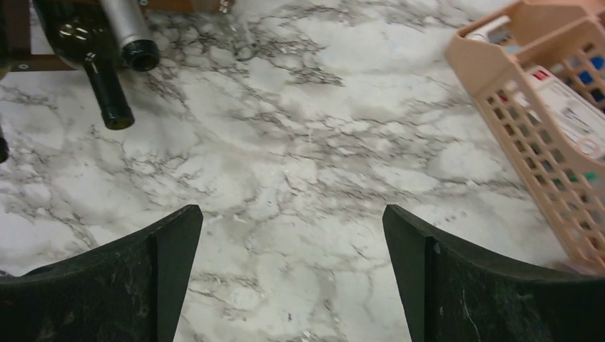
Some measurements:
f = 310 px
end effector to the wine bottle at <137, 45> axial	6.0 inches.
the wine bottle at <137, 45> L-R distance from jaws	5.0 inches to the left.
the wooden wine rack at <28, 62> left/right of gripper	Left.
